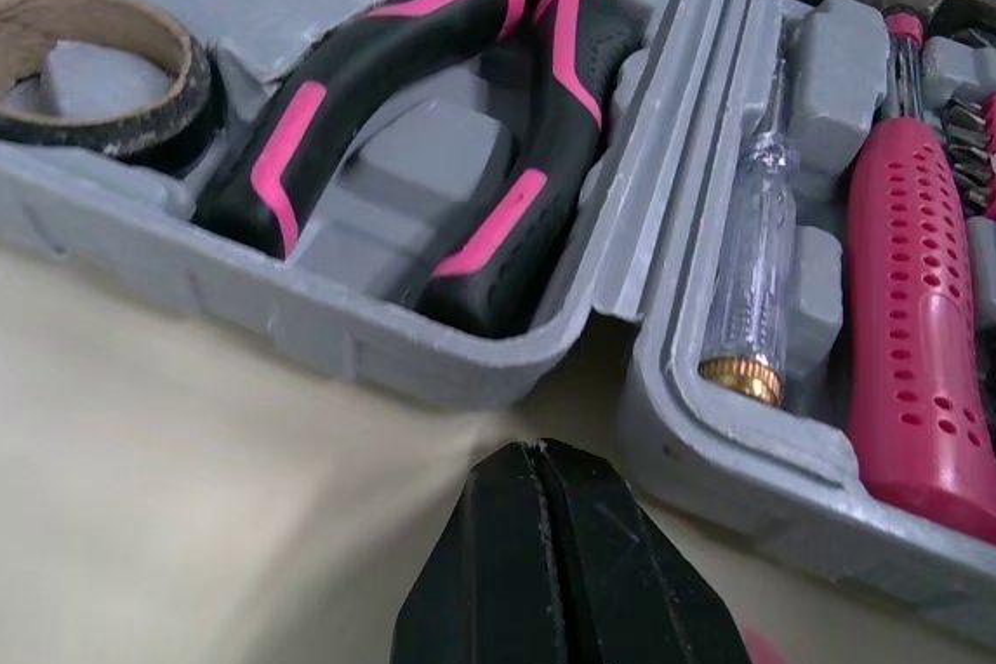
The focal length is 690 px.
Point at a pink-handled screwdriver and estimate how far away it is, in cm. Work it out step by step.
Location: (927, 310)
Opposite edges: (846, 297), (970, 277)
Span in the image = √((970 - 846)² + (297 - 277)²) = 126 px
Actual span ≈ 2.2 cm
Distance from the camera = focal length × actual span / span in the image = 690 × 2.2 / 126 = 12.0 cm
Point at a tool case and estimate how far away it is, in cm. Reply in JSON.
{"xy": [348, 336], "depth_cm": 9.2}
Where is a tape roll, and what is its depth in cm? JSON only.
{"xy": [105, 139], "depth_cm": 9.8}
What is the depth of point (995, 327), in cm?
12.2
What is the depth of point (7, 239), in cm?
10.2
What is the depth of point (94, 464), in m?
0.089
